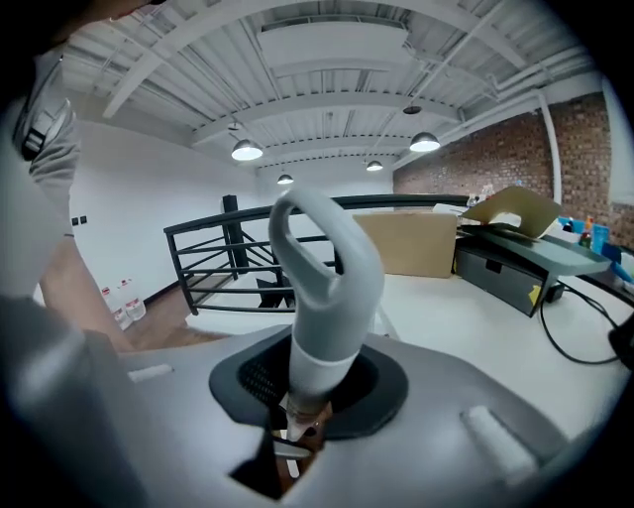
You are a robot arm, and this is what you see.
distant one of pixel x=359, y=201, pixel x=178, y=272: pixel x=178, y=272
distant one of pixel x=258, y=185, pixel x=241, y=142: pixel x=258, y=185
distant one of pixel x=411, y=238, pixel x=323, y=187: pixel x=323, y=187
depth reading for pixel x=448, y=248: 10 inches
